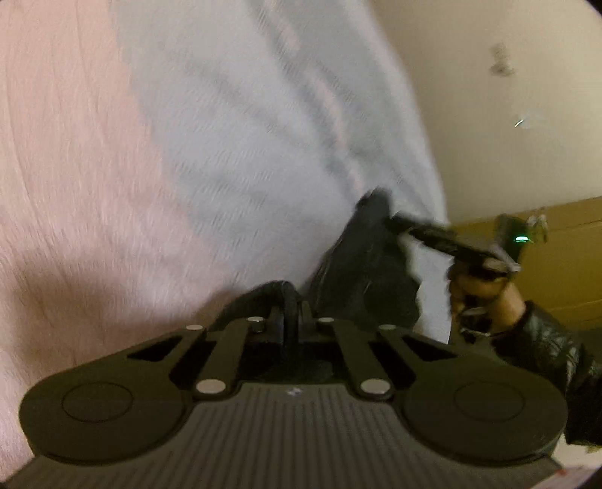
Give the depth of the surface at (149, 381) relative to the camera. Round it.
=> 6 cm.
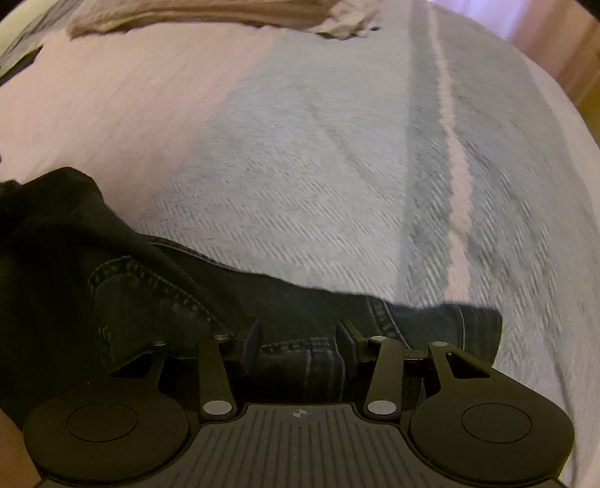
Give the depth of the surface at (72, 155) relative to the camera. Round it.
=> 24 cm.
